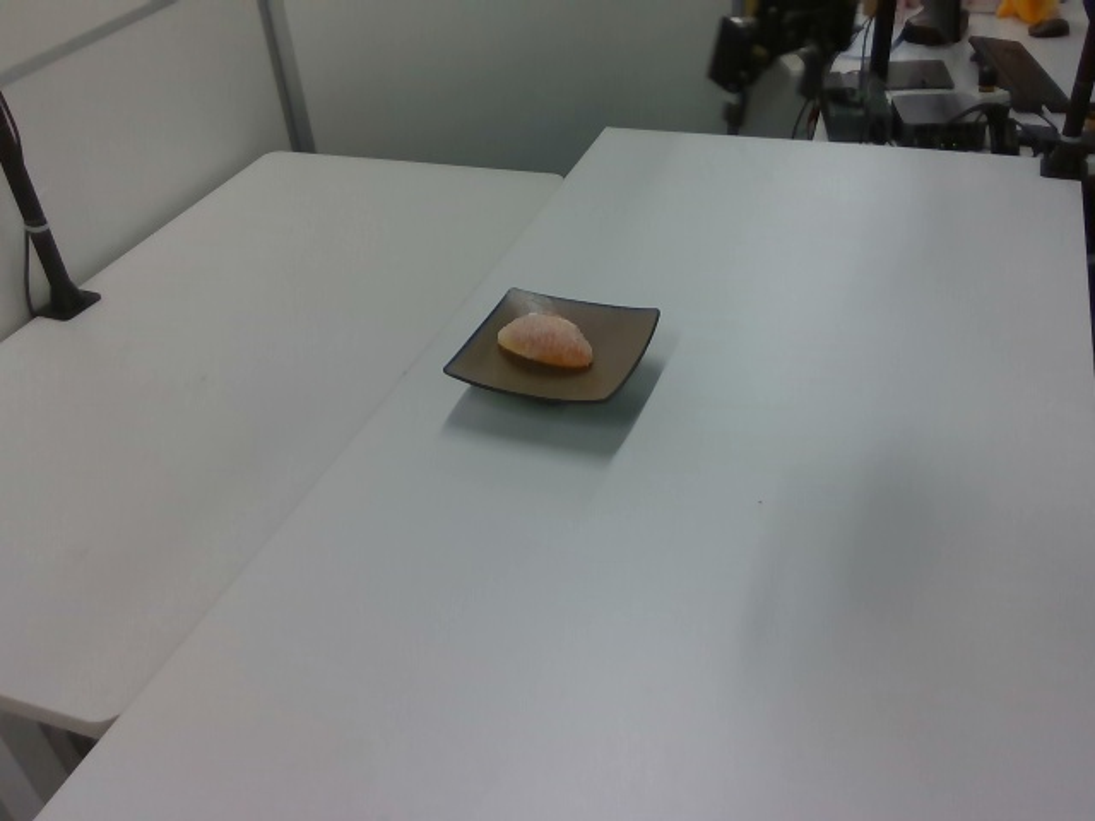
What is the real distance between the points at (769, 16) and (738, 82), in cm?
6.3
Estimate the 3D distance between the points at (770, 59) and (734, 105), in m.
0.052
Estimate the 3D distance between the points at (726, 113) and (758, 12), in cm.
9.5
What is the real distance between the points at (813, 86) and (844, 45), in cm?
4.5
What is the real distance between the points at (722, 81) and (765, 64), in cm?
4.0
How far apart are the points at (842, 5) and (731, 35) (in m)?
0.125
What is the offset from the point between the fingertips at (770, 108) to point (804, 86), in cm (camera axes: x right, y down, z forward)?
3.5, -2.5, 1.1
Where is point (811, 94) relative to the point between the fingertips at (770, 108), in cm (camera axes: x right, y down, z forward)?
4.1, -1.5, 0.7
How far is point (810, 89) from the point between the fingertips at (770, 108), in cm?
4.4
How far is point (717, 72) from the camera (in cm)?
93.2
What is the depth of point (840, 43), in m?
0.970
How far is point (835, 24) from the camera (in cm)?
96.4
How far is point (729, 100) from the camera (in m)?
0.956
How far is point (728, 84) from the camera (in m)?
0.924
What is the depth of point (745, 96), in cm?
94.8
